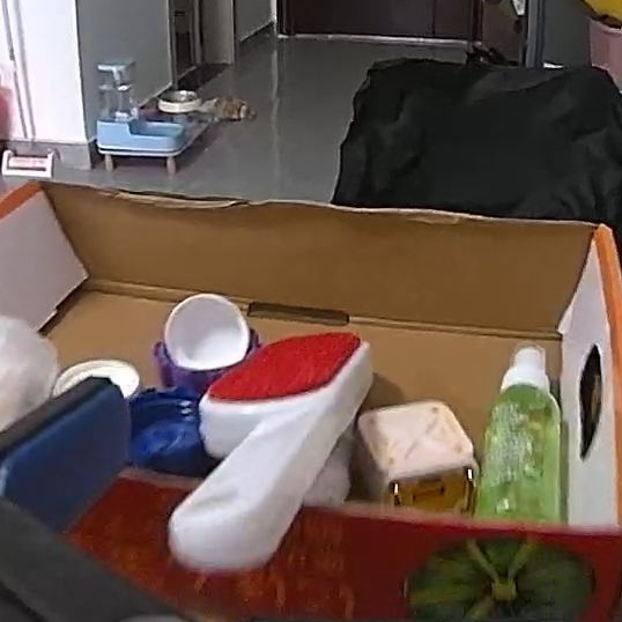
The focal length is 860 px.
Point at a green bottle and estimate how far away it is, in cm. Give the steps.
Position in the image: (523, 438)
Endpoints: (485, 431), (566, 438)
Size in the image = √((566 − 485)² + (438 − 431)²) = 81 px
Physical size ≈ 3.4 cm
Depth = focal length × physical size ÷ size in the image = 860 × 3.4 ÷ 81 = 36.1 cm
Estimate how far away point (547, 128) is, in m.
1.479
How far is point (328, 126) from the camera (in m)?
3.284
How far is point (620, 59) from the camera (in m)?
2.433
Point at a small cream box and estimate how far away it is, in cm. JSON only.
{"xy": [414, 445], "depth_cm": 32.2}
